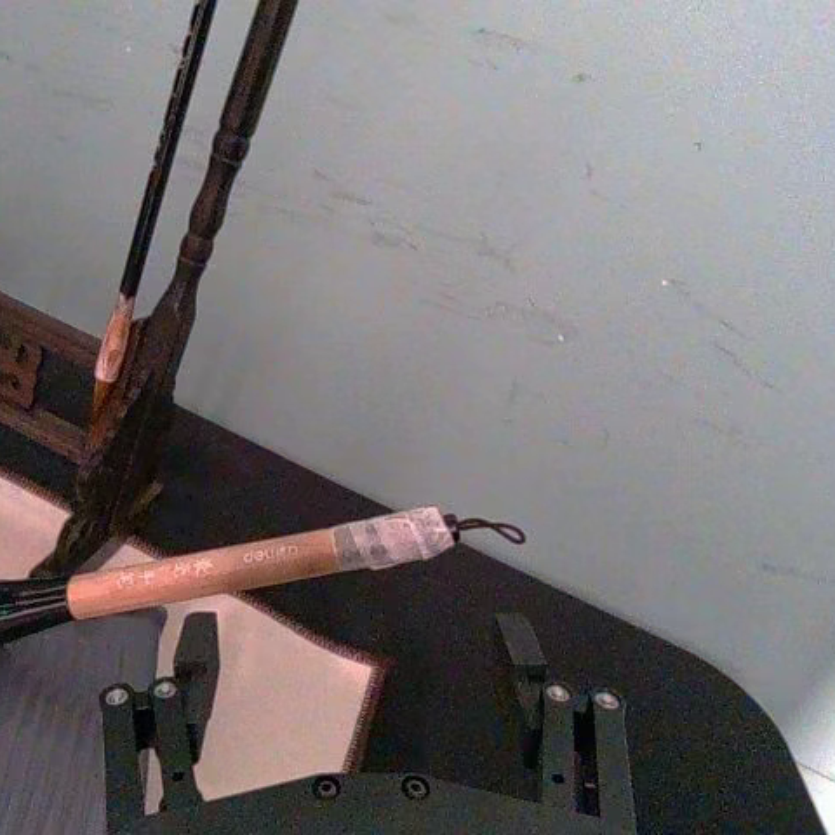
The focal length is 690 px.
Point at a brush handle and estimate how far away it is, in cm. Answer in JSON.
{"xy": [392, 540], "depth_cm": 19.7}
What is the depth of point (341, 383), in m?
0.462
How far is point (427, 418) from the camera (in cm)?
45.5
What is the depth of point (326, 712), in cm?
30.5
